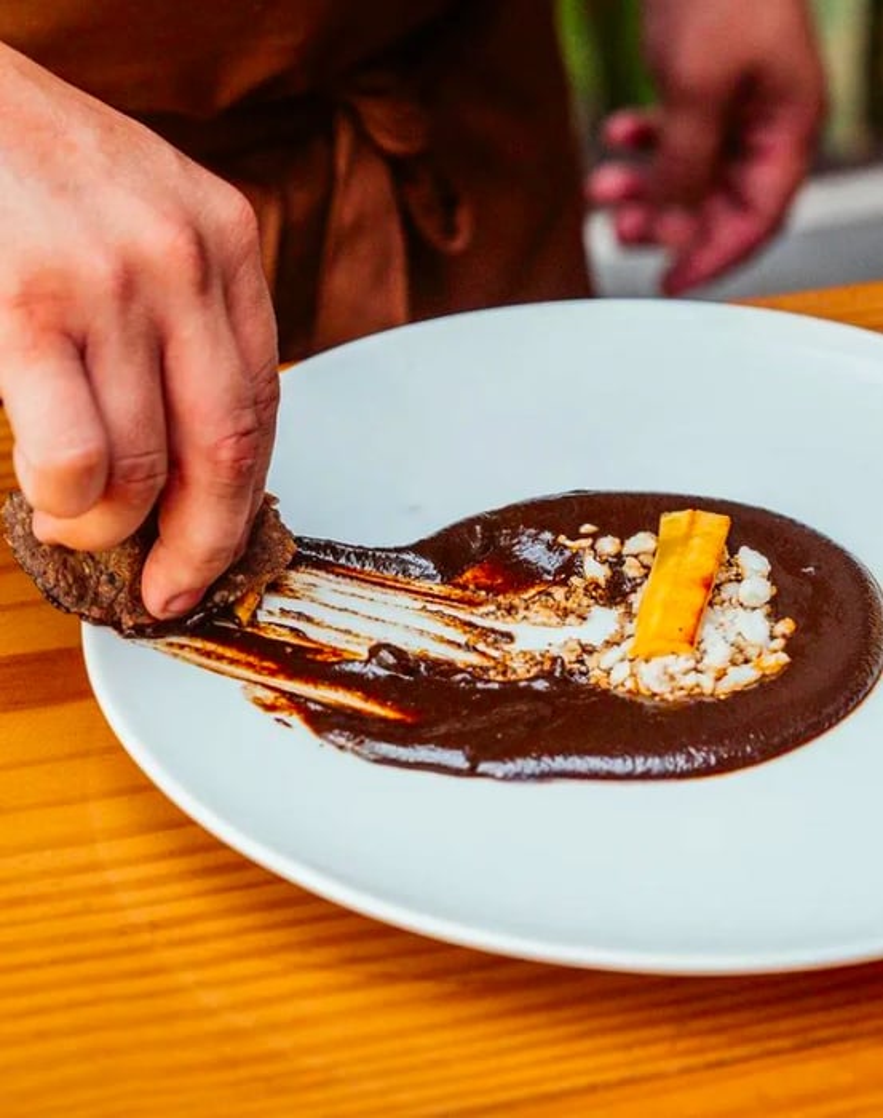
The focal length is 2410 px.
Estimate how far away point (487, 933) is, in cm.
67.4
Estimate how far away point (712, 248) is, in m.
1.160
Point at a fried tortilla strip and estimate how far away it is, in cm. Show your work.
Position in the image: (679, 583)
Endpoints: (649, 658), (703, 513)
Span in pixels = √((703 - 649)² + (658 - 513)²) = 155 px
Real span ≈ 5.2 cm
Depth = focal length · real span / span in pixels = 2410 · 5.2 / 155 = 80.9 cm
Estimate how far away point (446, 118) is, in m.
1.125
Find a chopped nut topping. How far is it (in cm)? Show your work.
Position in the image: (615, 612)
Endpoints: (484, 612), (791, 634)
Span in pixels = √((791 - 484)² + (634 - 612)²) = 308 px
Real span ≈ 10.4 cm
Depth = focal length · real span / span in pixels = 2410 · 10.4 / 308 = 81.4 cm
